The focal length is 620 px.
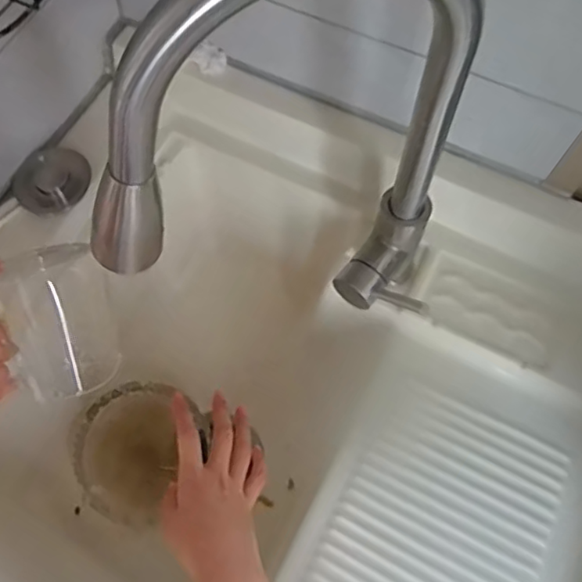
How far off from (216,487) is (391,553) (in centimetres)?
19.4

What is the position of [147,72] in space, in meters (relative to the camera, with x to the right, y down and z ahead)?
(-0.071, -0.109, 0.298)

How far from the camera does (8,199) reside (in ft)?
2.127

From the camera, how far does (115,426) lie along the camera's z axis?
28.89 inches

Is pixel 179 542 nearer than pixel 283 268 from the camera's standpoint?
Yes

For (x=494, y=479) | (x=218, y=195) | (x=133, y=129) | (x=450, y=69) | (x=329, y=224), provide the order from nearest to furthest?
(x=133, y=129), (x=450, y=69), (x=494, y=479), (x=329, y=224), (x=218, y=195)

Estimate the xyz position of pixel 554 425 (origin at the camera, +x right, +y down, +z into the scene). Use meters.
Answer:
(0.238, 0.121, 0.607)

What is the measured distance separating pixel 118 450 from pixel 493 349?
0.429 meters

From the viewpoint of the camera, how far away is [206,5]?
0.275 metres

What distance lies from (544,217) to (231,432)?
371mm

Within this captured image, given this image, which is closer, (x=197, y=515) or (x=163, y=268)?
(x=197, y=515)

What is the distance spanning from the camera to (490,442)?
2.026 ft

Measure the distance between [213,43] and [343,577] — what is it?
0.553 meters

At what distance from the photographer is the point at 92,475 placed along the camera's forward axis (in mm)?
712

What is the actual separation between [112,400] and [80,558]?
0.177 m

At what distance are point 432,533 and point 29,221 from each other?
50.5 centimetres

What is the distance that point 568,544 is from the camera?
56.6 cm

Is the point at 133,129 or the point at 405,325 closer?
the point at 133,129

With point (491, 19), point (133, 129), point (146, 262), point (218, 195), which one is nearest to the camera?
point (133, 129)

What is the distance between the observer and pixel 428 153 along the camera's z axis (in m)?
0.465

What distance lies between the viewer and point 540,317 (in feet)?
2.086

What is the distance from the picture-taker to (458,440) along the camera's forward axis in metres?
0.621

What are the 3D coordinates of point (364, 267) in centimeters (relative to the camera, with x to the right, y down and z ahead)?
(6.6, -2.3, 57.7)
